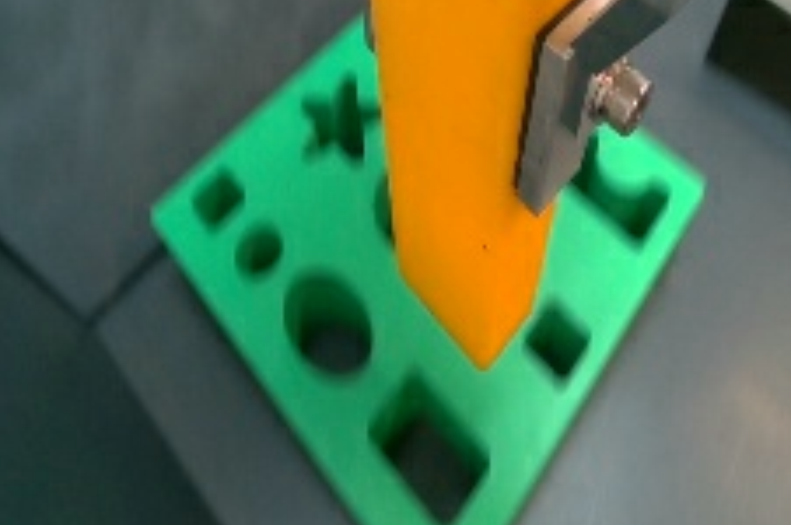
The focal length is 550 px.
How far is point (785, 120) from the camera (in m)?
0.399
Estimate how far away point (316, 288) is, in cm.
30.7
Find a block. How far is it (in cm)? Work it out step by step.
Location: (288, 232)
Opposite edges: (187, 175), (579, 406)
Apparent size = √((579 − 187)² + (406 − 175)²) = 455 px
True size ≈ 23.9 cm
Distance = focal length × true size ÷ apparent size = 550 × 23.9 ÷ 455 = 28.9 cm
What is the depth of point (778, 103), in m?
0.401
